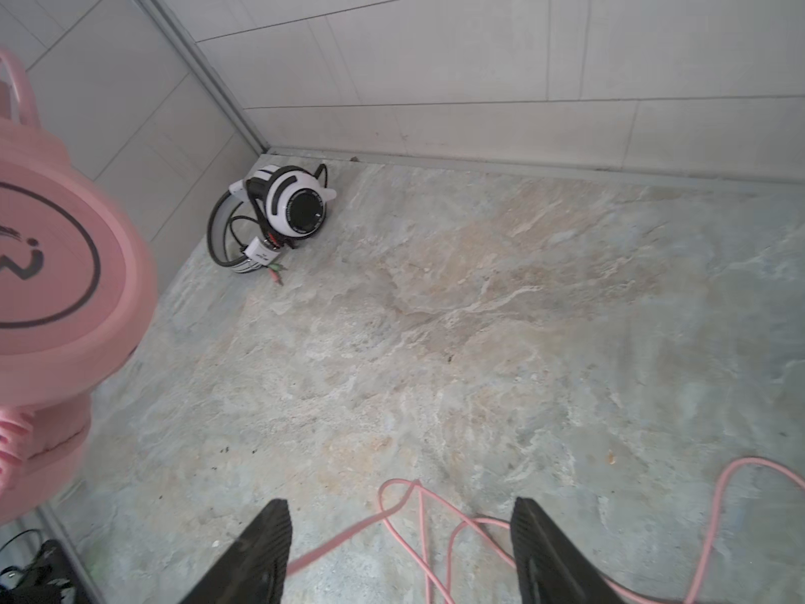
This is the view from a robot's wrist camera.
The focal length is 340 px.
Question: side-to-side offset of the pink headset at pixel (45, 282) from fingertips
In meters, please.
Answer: Seen from the wrist camera, the pink headset at pixel (45, 282) is offset from the fingertips by 0.130 meters left.

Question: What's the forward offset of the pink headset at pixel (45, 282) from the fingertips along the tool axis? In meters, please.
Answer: Measured along the approach axis, the fingertips are short of the pink headset at pixel (45, 282) by 0.060 meters.

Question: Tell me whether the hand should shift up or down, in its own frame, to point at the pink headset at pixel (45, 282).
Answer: For pointing at the pink headset at pixel (45, 282), the required vertical shift in the gripper's frame is up.

